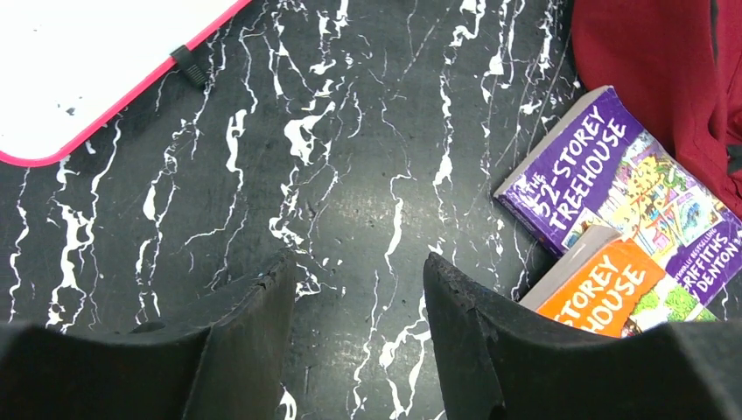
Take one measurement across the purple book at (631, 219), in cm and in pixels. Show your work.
Real size ≈ 19.9 cm
Opposite edges: (547, 135), (710, 299)
Apparent size = √((710 − 547)² + (299 − 135)²) = 231 px
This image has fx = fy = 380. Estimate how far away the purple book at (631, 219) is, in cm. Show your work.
Distance = focal length × real size / apparent size = 380 × 19.9 / 231 = 32.7 cm
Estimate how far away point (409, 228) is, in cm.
32.0
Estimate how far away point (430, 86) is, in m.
0.332
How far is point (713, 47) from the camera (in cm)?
25.5
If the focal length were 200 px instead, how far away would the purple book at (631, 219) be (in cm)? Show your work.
Distance = focal length × real size / apparent size = 200 × 19.9 / 231 = 17.2 cm
